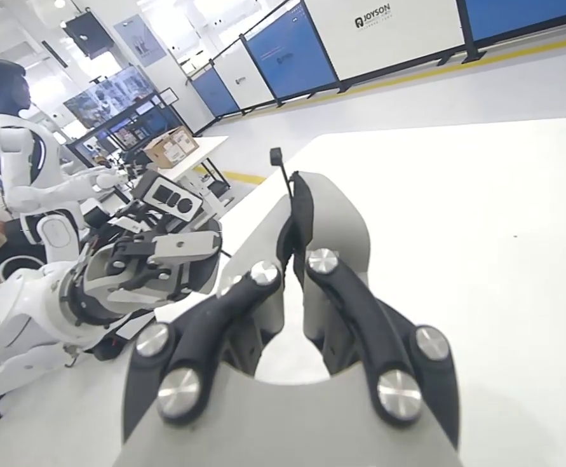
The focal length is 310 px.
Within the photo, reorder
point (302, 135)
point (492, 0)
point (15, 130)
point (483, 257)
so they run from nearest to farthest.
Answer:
point (483, 257)
point (15, 130)
point (492, 0)
point (302, 135)

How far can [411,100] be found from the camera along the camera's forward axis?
6.421ft

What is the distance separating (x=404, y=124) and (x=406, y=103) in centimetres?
32.4

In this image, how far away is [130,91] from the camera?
4.196 m

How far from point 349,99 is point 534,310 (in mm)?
2779

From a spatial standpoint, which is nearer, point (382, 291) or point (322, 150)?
point (382, 291)

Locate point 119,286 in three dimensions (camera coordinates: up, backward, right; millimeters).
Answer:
(-47, -276, -147)

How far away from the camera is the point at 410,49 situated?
2218 mm

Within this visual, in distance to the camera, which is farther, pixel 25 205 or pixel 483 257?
pixel 25 205

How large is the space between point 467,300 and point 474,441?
113 mm

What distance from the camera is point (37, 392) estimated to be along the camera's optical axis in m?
2.021

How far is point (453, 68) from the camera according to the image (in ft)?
6.440

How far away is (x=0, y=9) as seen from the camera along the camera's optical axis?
4.100 meters

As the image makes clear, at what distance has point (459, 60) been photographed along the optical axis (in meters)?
2.001

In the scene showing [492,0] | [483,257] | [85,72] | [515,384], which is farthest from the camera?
[85,72]

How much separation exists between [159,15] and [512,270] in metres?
6.296

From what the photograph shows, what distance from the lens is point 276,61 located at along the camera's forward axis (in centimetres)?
329.7

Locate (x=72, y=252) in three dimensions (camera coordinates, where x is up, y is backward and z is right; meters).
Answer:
(-0.094, -1.630, -1.134)

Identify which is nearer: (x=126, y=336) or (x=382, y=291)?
(x=382, y=291)

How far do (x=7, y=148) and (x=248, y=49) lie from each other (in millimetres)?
3018

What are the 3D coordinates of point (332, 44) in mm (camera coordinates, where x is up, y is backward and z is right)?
(1904, -2645, 521)

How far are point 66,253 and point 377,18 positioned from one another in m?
2.829

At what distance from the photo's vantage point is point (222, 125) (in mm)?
4744
